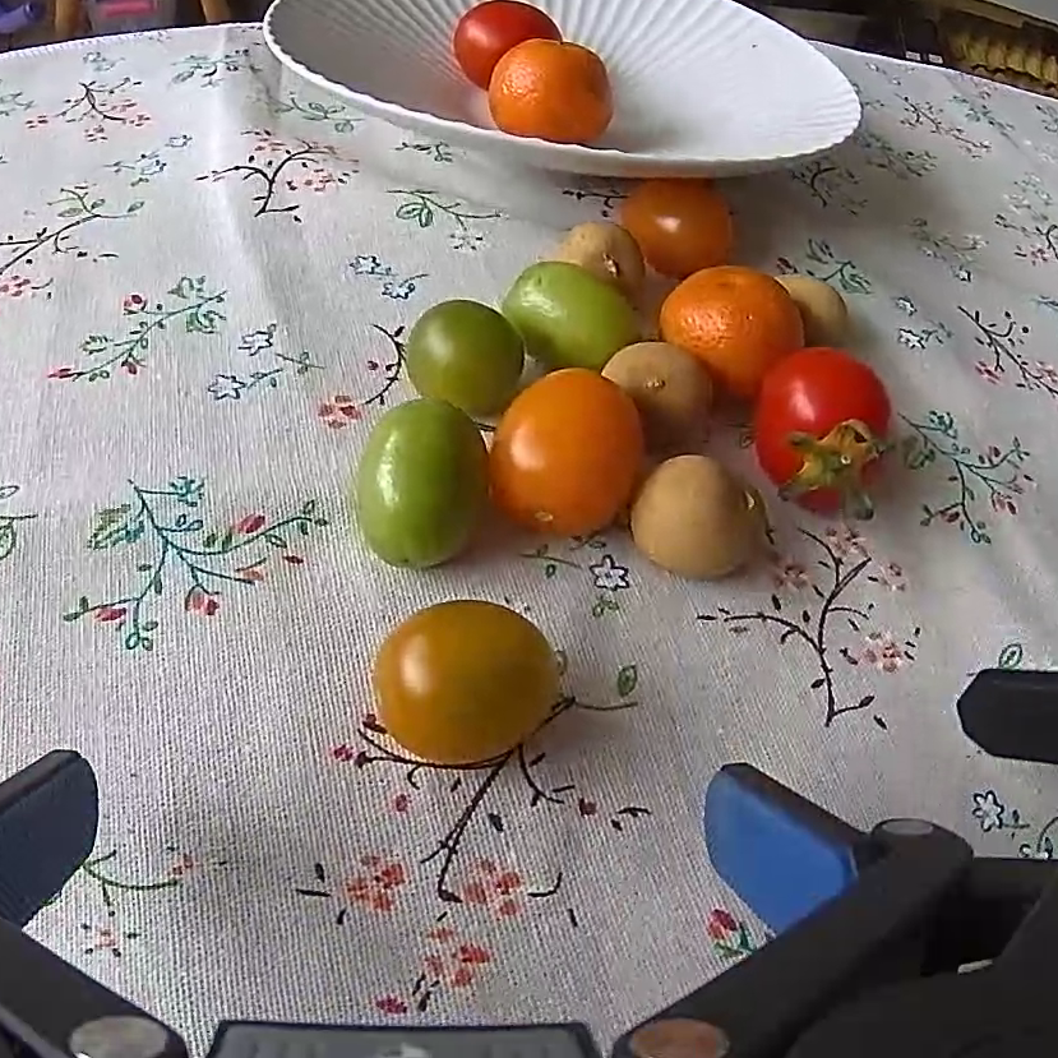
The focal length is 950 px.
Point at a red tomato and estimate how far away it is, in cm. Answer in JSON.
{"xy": [502, 38], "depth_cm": 29.1}
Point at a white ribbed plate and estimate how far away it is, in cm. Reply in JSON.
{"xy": [738, 96], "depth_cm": 29.7}
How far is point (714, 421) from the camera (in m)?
0.215
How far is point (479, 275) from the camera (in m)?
0.250
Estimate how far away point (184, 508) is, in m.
0.191
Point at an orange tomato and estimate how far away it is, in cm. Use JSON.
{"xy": [566, 453], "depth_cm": 18.0}
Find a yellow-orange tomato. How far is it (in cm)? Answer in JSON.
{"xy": [463, 683], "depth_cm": 14.7}
